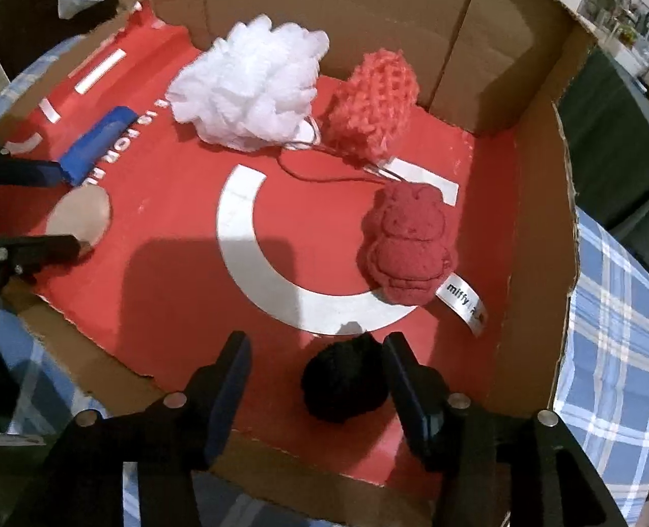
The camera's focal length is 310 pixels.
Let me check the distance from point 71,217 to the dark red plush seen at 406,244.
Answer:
202mm.
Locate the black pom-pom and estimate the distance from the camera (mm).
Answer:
343,382, 118mm
